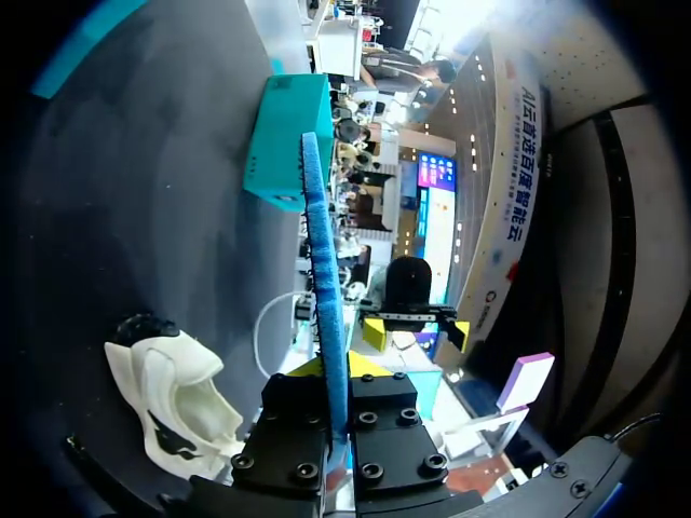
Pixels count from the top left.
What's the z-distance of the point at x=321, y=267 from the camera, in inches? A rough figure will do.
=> 3 in
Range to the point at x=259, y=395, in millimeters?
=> 616 mm
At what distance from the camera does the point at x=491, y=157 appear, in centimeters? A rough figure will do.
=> 504 cm
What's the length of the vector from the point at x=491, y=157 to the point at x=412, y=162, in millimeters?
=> 2681 mm
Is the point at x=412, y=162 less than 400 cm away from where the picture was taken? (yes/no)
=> No
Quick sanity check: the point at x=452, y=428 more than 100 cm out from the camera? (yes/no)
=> Yes
